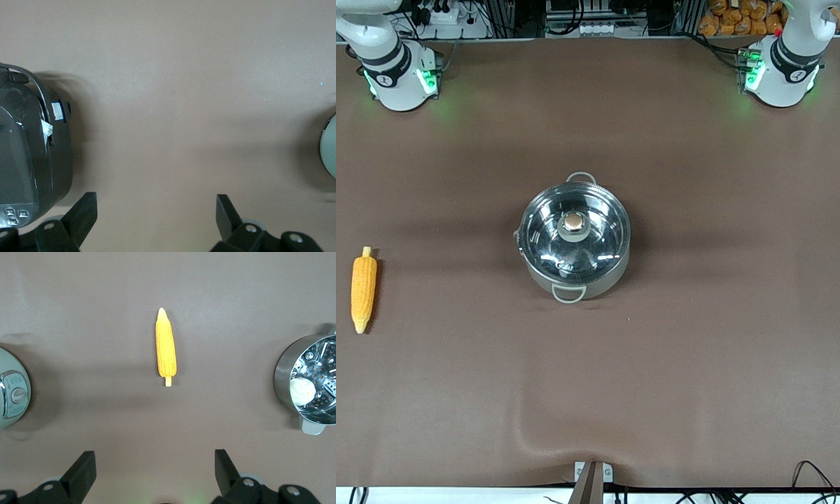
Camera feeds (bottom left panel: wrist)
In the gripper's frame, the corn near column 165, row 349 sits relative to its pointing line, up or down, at nine centimetres up.
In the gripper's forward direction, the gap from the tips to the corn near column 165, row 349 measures thirty-eight centimetres.
